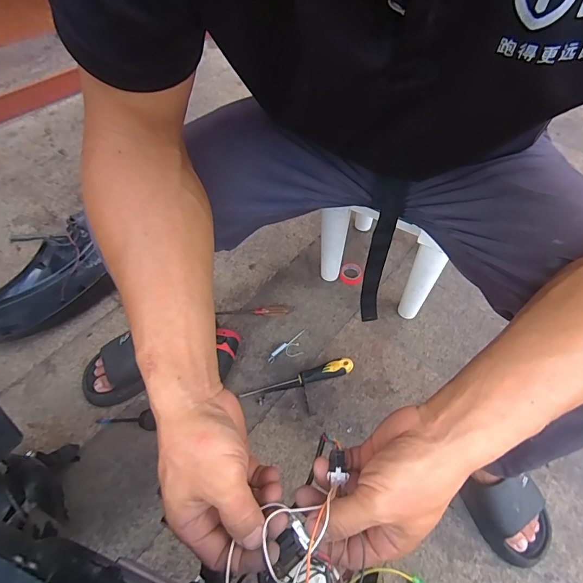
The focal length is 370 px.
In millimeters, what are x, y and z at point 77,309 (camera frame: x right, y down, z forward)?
(-442, 40, 805)

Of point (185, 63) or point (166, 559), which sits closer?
point (185, 63)

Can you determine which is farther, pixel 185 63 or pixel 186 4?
pixel 185 63

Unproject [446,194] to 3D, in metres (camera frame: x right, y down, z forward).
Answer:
(0.193, -0.119, 0.449)

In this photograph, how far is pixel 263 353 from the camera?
763 millimetres

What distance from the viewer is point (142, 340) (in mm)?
269

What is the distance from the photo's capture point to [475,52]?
8.08 inches

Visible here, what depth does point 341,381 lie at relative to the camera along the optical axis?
2.391ft

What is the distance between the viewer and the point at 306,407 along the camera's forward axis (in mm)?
697

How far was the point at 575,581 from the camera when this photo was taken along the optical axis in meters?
0.540

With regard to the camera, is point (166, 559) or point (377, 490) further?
point (166, 559)

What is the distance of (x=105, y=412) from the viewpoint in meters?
0.690

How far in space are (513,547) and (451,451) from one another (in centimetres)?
49.7

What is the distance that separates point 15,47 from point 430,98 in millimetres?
1522

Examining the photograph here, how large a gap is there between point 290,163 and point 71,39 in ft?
0.777

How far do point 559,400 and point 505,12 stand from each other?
0.223 m

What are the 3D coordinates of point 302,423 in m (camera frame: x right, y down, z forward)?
(0.023, 0.244, 0.683)

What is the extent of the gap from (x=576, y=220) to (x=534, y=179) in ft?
0.228

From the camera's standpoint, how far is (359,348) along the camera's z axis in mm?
769

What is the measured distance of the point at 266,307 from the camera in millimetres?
814

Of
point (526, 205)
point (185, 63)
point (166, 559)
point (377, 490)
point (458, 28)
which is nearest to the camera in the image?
point (458, 28)

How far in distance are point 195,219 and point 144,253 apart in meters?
0.051

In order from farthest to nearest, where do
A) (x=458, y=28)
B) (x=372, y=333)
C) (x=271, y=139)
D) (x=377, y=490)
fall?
(x=372, y=333), (x=271, y=139), (x=377, y=490), (x=458, y=28)
